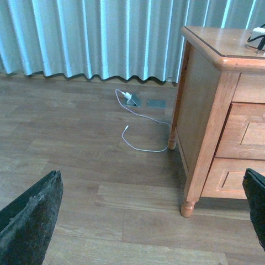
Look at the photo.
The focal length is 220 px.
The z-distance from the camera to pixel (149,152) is 99.6 cm.
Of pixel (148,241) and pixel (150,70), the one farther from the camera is pixel (150,70).
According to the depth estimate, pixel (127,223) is 68.5 cm from the camera.
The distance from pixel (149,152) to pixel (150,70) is 86.0 cm.
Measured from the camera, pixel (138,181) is 84.0 cm away.
